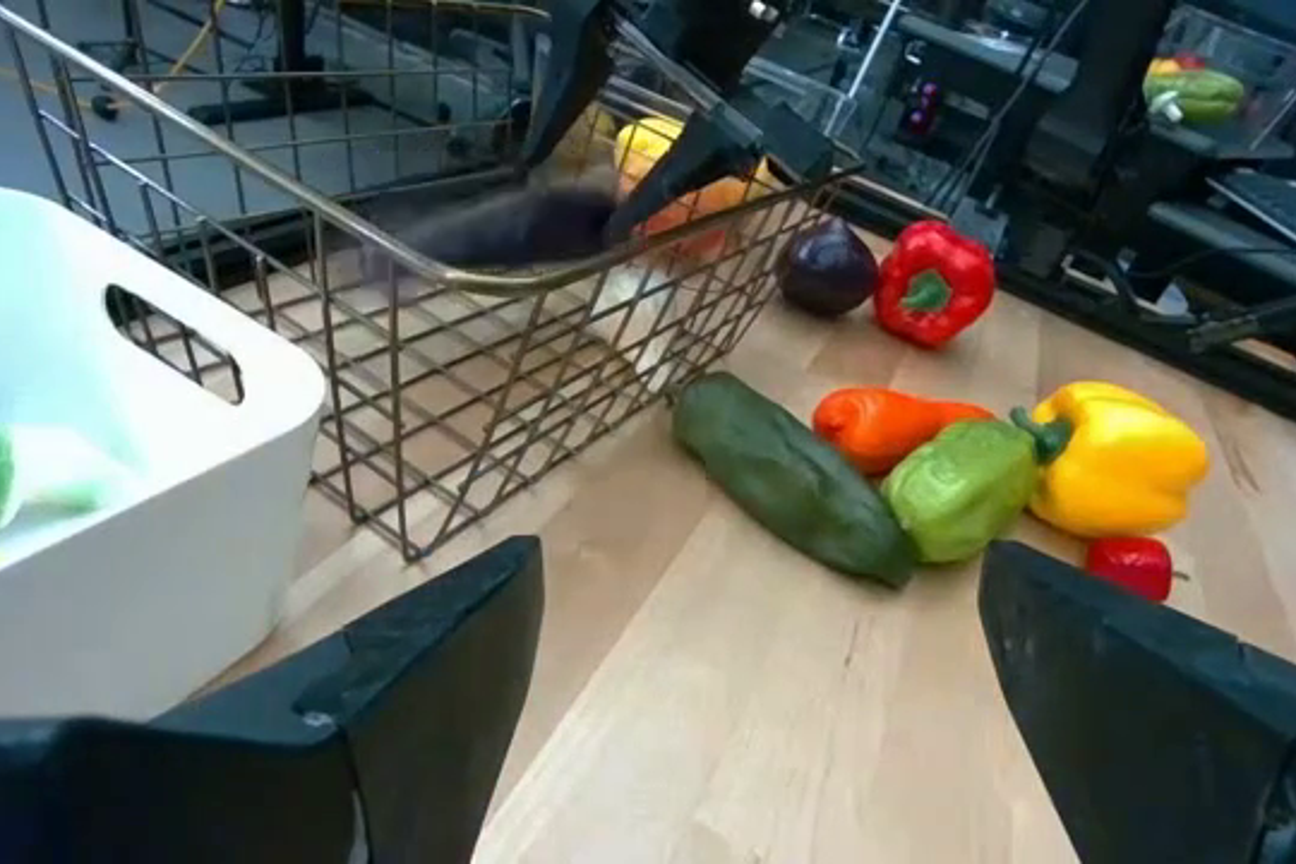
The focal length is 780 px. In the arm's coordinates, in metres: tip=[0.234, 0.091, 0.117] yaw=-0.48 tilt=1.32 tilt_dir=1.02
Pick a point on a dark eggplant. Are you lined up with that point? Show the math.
Dark eggplant: pixel (826, 267)
Spot straight below the gripper: below the picture
Gap right in the picture ≈ 0.103 m
Gap up in the picture ≈ 0.393 m
Picture right, in the arm's axes = (cos(yaw), sin(yaw)) = (cos(-0.48), sin(-0.48)) = (0.887, -0.462)
Picture up, in the arm's axes = (-sin(yaw), cos(yaw)) = (0.462, 0.887)
Move = gap right × picture right + gap up × picture up = 0.103 × (0.887, -0.462) + 0.393 × (0.462, 0.887) = (0.273, 0.301) m
Goal = tip + move = (0.234, 0.091) + (0.273, 0.301) = (0.507, 0.392) m
Distance to move = √(0.273² + 0.301²) = 0.406 m
Lined up (within 0.02 m)? 0.406 ≥ 0.02, so no
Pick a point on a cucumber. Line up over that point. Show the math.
Cucumber: pixel (790, 481)
Spot straight below the gripper: below the picture
Gap right in the picture ≈ 0.064 m
Gap up in the picture ≈ 0.180 m
Picture right, in the arm's axes = (cos(yaw), sin(yaw)) = (cos(-0.48), sin(-0.48)) = (0.887, -0.462)
Picture up, in the arm's axes = (-sin(yaw), cos(yaw)) = (0.462, 0.887)
Move = gap right × picture right + gap up × picture up = 0.064 × (0.887, -0.462) + 0.180 × (0.462, 0.887) = (0.140, 0.130) m
Goal = tip + move = (0.234, 0.091) + (0.140, 0.130) = (0.374, 0.221) m
Distance to move = √(0.140² + 0.130²) = 0.191 m
Lined up before moving (within 0.02 m)? 0.191 ≥ 0.02, so no
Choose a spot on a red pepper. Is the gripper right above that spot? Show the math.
Red pepper: pixel (934, 291)
Spot straight below the gripper: below the picture
Gap right in the picture ≈ 0.177 m
Gap up in the picture ≈ 0.393 m
Picture right, in the arm's axes = (cos(yaw), sin(yaw)) = (cos(-0.48), sin(-0.48)) = (0.887, -0.462)
Picture up, in the arm's axes = (-sin(yaw), cos(yaw)) = (0.462, 0.887)
Move = gap right × picture right + gap up × picture up = 0.177 × (0.887, -0.462) + 0.393 × (0.462, 0.887) = (0.339, 0.267) m
Goal = tip + move = (0.234, 0.091) + (0.339, 0.267) = (0.573, 0.358) m
Distance to move = √(0.339² + 0.267²) = 0.432 m
Lined up (within 0.02 m)? 0.432 ≥ 0.02, so no
